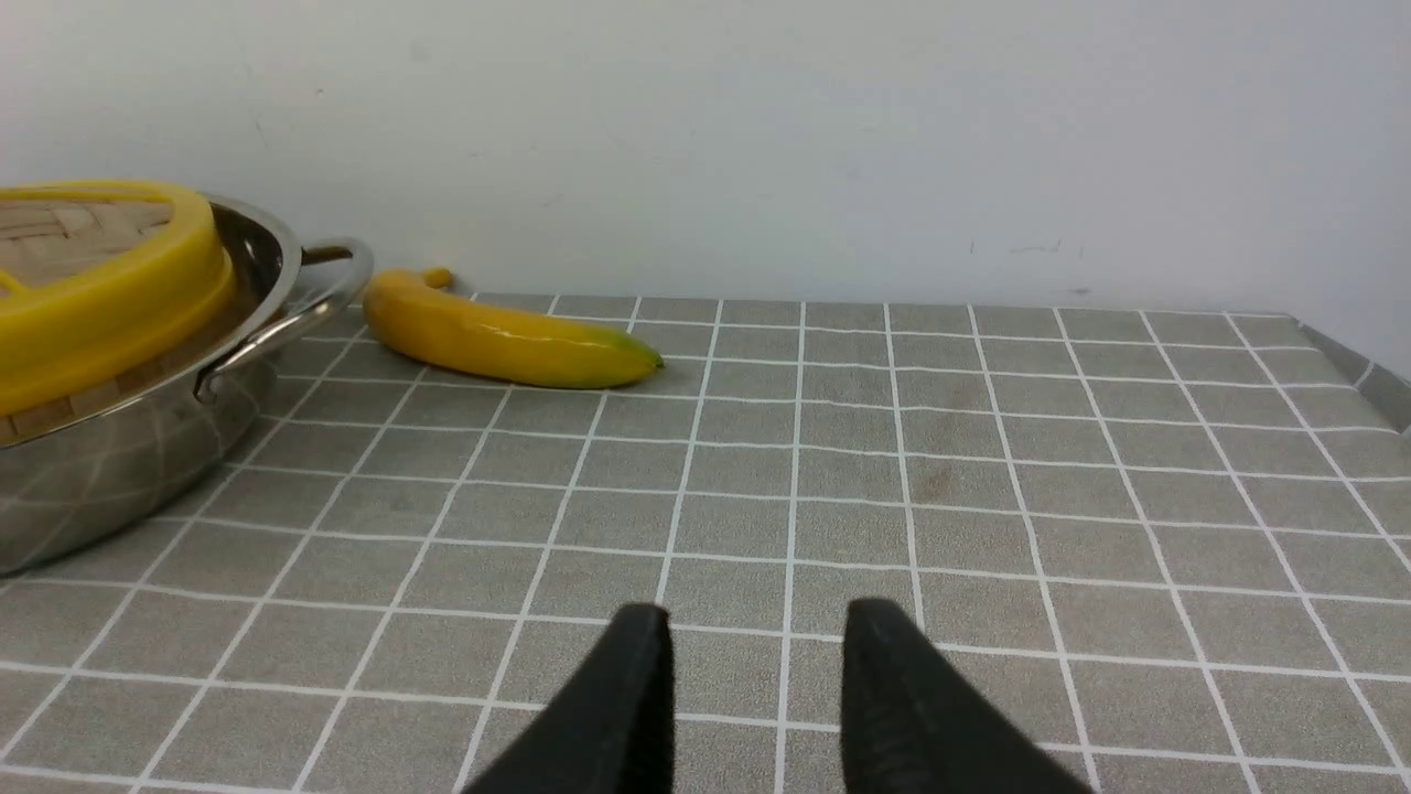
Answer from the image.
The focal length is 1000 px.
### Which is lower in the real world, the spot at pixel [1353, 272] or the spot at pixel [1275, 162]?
spot at pixel [1353, 272]

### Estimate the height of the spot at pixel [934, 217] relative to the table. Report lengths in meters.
0.045

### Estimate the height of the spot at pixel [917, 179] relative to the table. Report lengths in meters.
0.066

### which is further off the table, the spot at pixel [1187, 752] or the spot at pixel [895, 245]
spot at pixel [895, 245]

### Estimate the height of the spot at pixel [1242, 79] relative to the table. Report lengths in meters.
0.117

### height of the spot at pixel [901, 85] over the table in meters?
0.114

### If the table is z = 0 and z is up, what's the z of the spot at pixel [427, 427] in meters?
0.000

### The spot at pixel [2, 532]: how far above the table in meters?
0.034

